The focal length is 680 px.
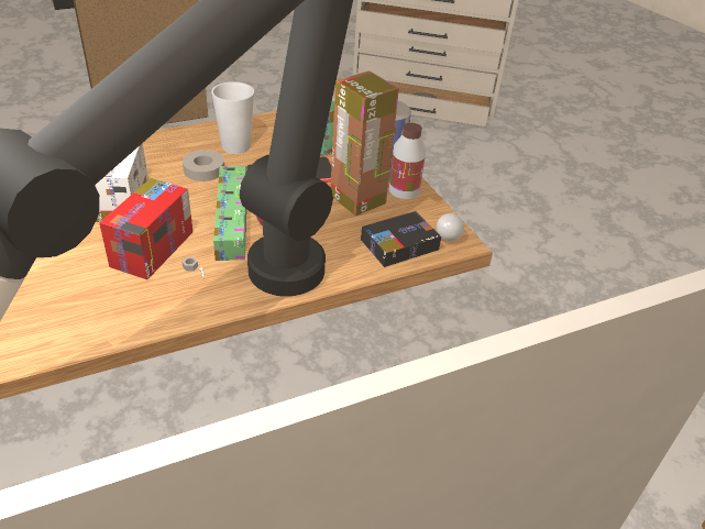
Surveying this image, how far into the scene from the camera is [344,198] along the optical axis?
1.101 m

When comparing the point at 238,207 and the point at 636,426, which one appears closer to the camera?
the point at 636,426

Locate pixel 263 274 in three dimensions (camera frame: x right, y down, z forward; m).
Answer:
(-0.121, 0.013, 0.926)

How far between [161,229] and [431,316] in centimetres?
121.6

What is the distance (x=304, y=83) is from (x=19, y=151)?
0.336m

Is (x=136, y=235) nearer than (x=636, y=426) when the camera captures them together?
No

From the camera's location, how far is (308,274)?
3.054 feet

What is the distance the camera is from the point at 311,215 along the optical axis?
88.0cm

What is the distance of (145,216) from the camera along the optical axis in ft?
3.053

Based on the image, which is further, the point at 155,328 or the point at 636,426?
the point at 155,328

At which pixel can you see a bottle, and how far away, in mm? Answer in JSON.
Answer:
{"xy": [407, 163], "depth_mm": 1095}

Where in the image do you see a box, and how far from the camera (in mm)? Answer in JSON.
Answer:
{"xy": [230, 216], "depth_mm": 1012}

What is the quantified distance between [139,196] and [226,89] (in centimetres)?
32.0

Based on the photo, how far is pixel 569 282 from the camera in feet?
7.196

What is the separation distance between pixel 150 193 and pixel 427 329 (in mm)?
1177

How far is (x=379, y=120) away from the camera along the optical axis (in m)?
1.006

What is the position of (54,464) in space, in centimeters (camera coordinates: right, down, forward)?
(-69.5, 46.7, 158.3)

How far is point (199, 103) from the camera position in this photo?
2807mm

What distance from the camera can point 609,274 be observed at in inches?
87.98
